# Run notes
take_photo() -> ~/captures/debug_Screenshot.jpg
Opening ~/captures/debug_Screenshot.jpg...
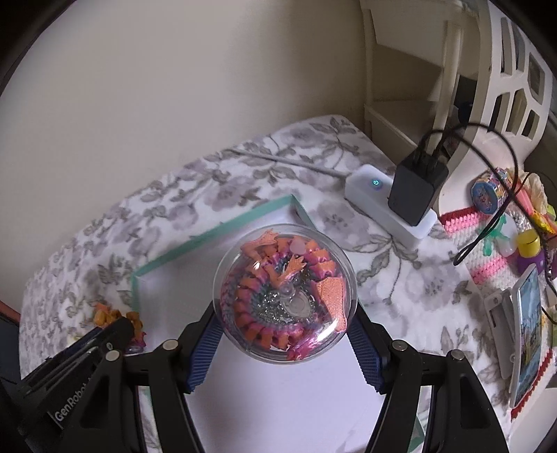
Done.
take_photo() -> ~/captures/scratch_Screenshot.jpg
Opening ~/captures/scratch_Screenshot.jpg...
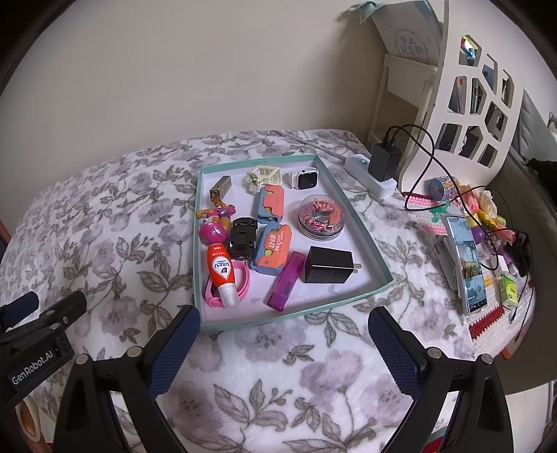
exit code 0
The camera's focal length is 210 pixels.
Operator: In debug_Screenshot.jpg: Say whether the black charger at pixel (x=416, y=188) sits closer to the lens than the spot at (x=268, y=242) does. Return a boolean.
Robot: False
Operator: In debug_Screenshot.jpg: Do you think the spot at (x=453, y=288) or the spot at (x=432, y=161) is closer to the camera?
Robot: spot at (x=432, y=161)
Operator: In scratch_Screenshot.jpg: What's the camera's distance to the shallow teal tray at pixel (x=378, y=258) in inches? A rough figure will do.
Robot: 10
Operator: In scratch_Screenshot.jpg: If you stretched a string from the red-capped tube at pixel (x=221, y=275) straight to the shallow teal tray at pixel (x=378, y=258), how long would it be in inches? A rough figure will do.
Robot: 8
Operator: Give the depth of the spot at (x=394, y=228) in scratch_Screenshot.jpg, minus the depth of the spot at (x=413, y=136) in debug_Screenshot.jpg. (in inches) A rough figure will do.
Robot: -5
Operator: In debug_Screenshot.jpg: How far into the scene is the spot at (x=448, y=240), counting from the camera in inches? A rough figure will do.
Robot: 8
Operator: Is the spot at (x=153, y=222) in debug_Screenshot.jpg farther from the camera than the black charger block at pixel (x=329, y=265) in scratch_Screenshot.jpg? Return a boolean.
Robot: True
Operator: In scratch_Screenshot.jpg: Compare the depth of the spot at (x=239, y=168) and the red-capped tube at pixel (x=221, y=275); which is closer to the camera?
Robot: red-capped tube at pixel (x=221, y=275)
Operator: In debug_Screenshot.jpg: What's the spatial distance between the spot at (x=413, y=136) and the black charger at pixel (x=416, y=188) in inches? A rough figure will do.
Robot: 17
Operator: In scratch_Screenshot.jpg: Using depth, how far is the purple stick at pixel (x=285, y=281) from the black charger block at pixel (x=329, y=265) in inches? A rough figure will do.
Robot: 2
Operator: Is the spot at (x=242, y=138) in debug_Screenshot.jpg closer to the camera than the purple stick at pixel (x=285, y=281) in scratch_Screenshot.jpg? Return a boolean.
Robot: False
